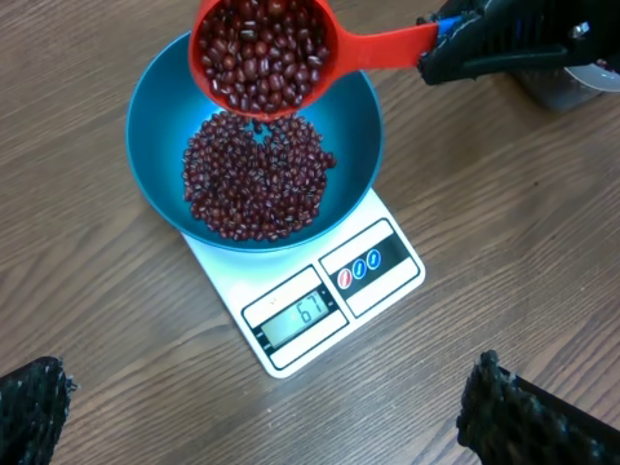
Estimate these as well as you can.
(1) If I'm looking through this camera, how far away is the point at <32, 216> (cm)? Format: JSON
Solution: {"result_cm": 33.5}
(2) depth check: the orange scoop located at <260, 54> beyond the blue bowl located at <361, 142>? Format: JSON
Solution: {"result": false}
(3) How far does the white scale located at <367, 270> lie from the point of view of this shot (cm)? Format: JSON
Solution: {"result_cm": 34.3}
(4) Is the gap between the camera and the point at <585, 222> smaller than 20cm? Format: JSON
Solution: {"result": false}
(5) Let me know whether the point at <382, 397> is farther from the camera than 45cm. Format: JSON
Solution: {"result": false}
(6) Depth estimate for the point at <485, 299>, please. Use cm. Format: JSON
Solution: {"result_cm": 36.9}
